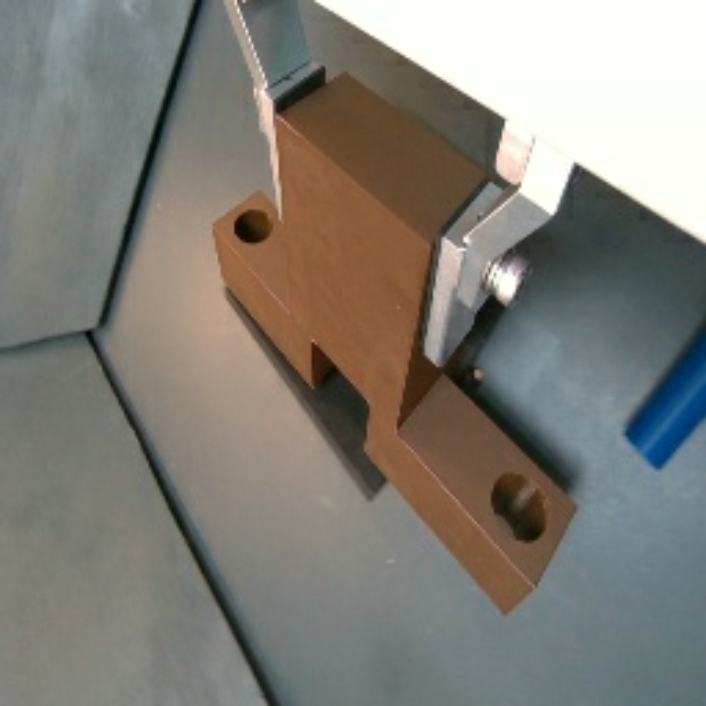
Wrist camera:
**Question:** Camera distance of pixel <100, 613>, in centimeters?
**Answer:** around 29.0 cm

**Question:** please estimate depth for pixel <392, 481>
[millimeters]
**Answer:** around 180 mm

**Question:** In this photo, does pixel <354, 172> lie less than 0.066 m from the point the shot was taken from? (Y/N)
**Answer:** N

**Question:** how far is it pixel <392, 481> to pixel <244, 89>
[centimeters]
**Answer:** around 21.6 cm

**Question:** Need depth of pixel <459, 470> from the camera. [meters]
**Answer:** around 0.156 m

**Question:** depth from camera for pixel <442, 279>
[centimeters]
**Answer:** around 11.3 cm

